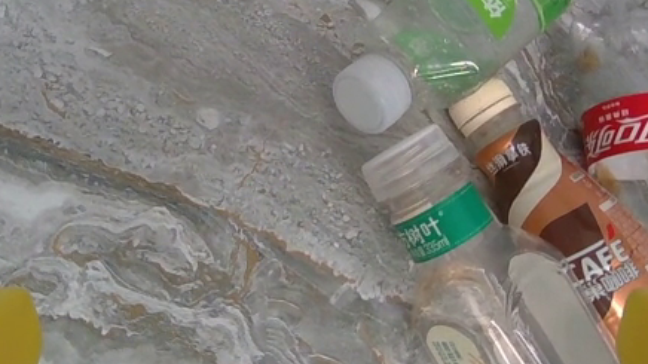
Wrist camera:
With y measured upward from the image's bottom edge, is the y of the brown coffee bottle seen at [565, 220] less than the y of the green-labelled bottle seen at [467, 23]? yes
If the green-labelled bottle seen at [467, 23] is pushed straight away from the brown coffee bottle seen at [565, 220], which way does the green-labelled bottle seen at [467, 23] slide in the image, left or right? left
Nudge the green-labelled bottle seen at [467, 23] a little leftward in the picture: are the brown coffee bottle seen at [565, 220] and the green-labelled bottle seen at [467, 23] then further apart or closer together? further apart
